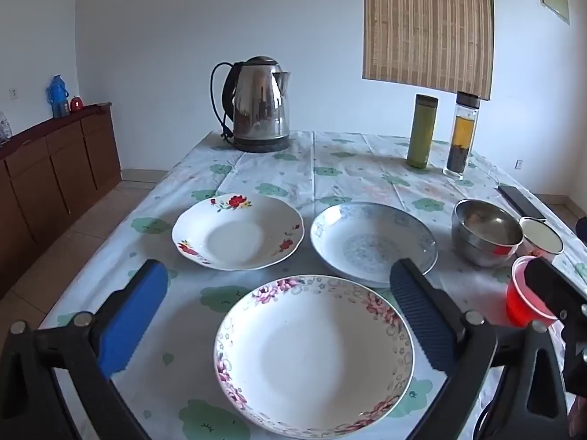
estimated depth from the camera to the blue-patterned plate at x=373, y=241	36 cm.
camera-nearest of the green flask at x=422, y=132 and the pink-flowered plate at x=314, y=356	The pink-flowered plate.
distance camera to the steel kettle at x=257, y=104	67 cm.
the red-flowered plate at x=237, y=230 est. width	18 cm.
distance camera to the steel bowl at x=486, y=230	33 cm.
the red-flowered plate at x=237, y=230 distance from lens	39 cm.
